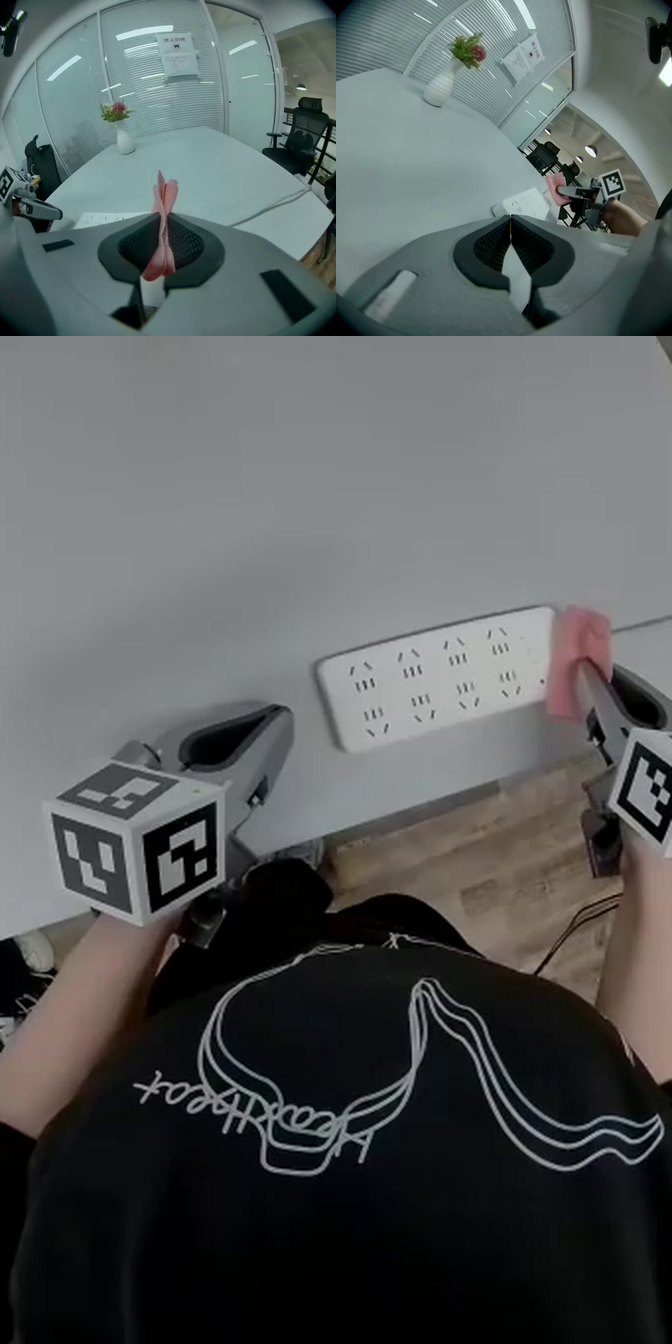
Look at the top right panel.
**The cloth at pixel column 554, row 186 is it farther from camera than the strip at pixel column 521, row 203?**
Yep

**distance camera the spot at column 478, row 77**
0.659 m

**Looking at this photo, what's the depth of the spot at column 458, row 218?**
0.123 m

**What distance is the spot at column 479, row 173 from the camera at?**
0.235 m

